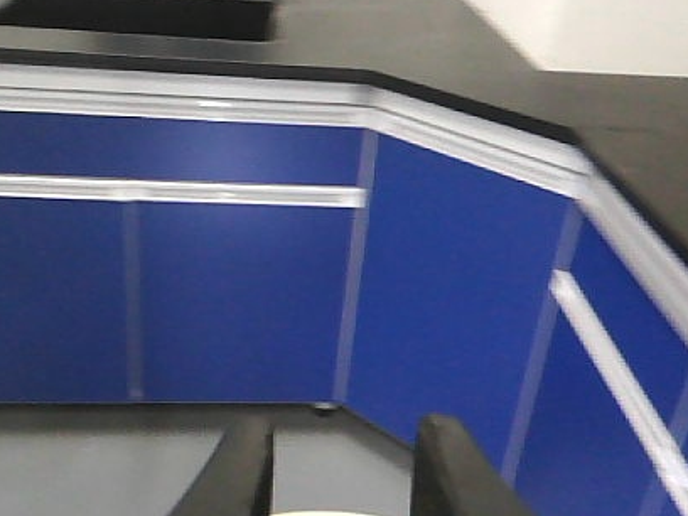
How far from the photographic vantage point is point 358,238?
144.5 cm

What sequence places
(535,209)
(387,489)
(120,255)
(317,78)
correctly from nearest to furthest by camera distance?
(535,209)
(317,78)
(120,255)
(387,489)

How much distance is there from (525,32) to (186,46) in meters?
0.600

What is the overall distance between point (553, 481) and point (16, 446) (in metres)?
1.000

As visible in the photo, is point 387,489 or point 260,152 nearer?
point 260,152

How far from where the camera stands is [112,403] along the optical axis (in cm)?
170.3

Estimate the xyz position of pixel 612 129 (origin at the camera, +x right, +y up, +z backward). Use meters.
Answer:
(0.358, 0.172, -1.115)

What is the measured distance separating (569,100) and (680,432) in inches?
21.64

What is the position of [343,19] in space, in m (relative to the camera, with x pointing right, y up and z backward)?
(-0.002, 0.462, -1.615)

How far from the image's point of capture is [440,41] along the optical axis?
1.498 meters

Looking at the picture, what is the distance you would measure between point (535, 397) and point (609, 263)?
0.322m

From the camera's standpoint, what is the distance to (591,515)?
1.053m

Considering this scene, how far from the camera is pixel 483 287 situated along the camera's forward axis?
4.248 feet

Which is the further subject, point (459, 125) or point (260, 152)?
point (260, 152)

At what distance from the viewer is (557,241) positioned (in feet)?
3.859

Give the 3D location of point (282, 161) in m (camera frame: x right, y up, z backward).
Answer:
(-0.103, 0.161, -1.375)

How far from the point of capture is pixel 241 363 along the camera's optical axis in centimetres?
156.5

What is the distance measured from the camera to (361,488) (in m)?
1.544

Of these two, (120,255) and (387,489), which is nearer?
(120,255)

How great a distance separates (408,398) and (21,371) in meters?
0.719

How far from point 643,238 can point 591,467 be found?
0.313 metres

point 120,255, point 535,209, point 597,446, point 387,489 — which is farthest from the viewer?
point 387,489

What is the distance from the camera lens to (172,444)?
159.9cm
